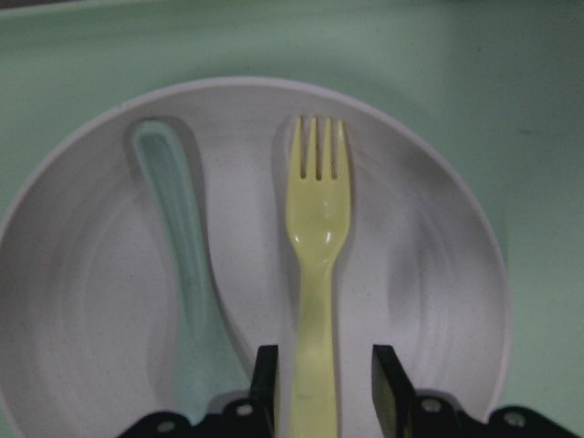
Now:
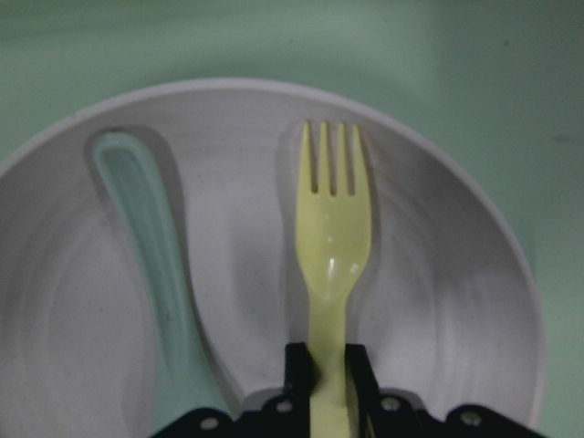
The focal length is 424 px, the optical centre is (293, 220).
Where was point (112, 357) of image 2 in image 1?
[139, 318]
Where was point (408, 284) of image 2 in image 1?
[396, 256]
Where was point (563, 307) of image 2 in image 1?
[531, 280]
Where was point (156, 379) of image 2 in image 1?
[177, 338]
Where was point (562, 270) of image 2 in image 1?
[530, 247]
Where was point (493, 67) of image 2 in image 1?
[468, 71]
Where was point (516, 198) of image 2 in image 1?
[488, 183]
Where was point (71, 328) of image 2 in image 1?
[104, 292]
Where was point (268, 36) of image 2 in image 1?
[278, 43]
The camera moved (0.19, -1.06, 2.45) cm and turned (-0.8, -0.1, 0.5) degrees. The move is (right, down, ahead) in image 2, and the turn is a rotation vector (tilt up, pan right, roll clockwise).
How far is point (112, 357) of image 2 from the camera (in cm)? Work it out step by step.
In image 1: (139, 318)
Lens distortion: small
With the camera's turn undone = (139, 318) rotated by (0.8, 0.1, -0.5) degrees = (141, 313)
Shift in y = 313 - 357 = -44 px
Pixels from centre = 313 - 220 = 93 px
Depth = (focal length * move down - pixels from centre * move ahead) / shift = (424 * (-1.06) - 93 * 2.45) / (-44) = (-449.44 - 227.85) / (-44) = -677.29 / (-44) = 15.4 cm
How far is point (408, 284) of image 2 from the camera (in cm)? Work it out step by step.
In image 1: (396, 256)
Lens distortion: small
With the camera's turn undone = (396, 256) rotated by (0.8, 0.1, -0.5) degrees = (397, 249)
Shift in y = 249 - 284 = -35 px
Pixels from centre = 249 - 220 = 29 px
Depth = (focal length * move down - pixels from centre * move ahead) / shift = (424 * (-1.06) - 29 * 2.45) / (-35) = (-449.44 - 71.05) / (-35) = -520.49 / (-35) = 14.9 cm
